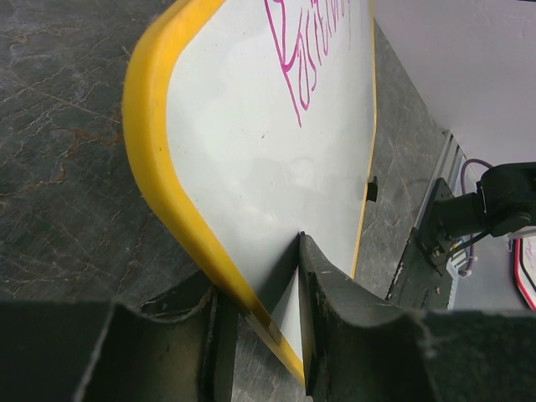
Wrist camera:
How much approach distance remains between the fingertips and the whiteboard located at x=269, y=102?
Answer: around 0.9 cm
